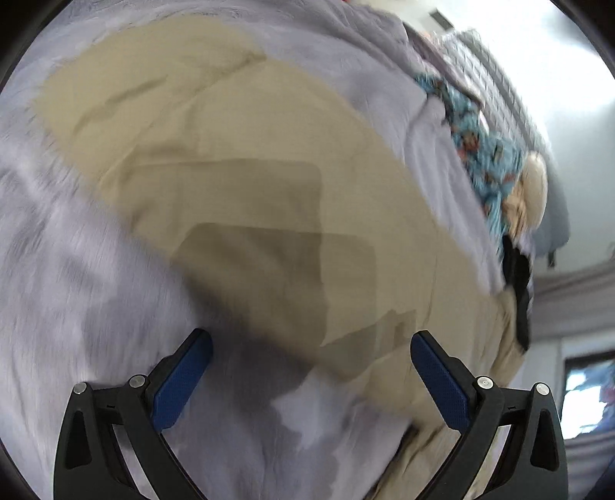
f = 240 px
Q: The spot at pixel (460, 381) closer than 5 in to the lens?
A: Yes
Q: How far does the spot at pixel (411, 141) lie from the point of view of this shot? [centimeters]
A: 21.7
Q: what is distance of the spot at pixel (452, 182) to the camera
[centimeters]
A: 29.4
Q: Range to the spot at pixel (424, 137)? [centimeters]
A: 25.9
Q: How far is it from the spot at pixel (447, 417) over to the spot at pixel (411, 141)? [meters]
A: 0.252
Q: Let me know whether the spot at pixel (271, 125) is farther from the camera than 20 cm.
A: No
